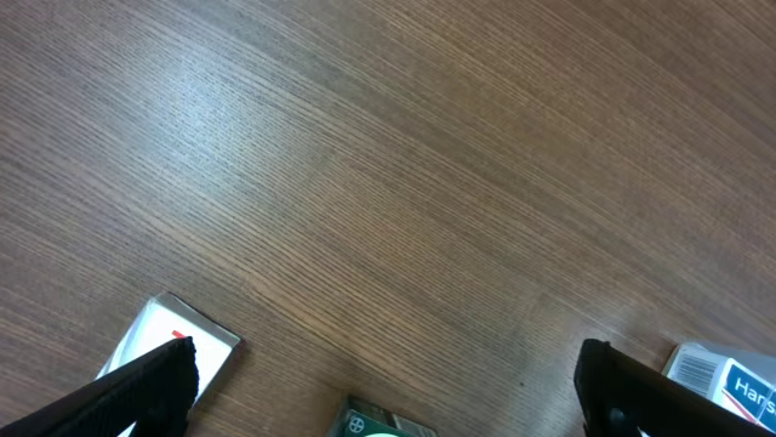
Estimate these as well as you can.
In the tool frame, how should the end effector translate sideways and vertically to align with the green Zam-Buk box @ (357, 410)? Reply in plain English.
The sideways and vertical offset from the gripper's axis to the green Zam-Buk box @ (357, 410) is 0.017 metres to the left and 0.122 metres down.
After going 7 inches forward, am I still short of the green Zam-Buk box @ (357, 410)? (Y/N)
N
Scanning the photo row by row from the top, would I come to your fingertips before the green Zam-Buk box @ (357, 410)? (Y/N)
Y.
